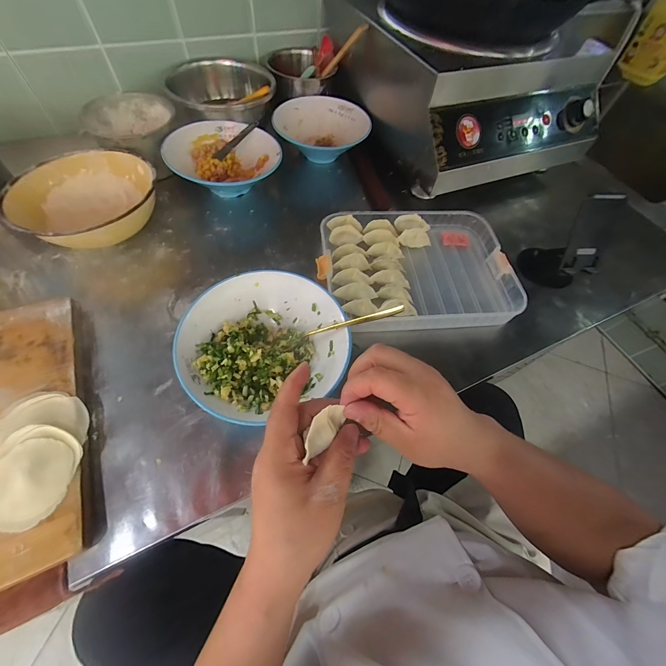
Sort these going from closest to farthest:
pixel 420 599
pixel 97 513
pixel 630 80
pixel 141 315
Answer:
pixel 420 599 → pixel 97 513 → pixel 141 315 → pixel 630 80

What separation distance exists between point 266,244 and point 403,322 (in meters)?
0.269

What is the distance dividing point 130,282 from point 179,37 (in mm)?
572

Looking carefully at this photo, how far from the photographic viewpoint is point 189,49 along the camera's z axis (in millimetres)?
655

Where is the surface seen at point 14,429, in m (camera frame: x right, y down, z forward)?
(-0.340, 0.103, 0.322)

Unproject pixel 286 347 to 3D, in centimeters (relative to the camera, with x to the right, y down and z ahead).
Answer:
(-6.1, 1.9, 39.3)

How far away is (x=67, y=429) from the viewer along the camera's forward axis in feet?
1.062

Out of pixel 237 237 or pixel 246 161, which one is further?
pixel 246 161

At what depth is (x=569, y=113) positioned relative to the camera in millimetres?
644

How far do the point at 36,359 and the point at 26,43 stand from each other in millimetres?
644

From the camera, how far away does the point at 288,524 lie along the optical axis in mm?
208

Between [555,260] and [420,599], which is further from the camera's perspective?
[555,260]

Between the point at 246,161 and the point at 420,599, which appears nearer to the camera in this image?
the point at 420,599

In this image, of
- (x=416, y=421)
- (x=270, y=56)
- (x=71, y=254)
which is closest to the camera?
(x=416, y=421)

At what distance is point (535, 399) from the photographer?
1.435 metres

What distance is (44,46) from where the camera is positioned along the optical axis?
1.889ft

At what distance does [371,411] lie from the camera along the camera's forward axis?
0.246m

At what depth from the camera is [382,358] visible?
256 millimetres

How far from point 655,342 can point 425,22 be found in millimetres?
2150

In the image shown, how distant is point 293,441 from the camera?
230mm

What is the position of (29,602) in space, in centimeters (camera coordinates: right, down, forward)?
(-28.0, 24.9, 27.8)

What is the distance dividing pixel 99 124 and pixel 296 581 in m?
0.790

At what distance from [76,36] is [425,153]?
711mm
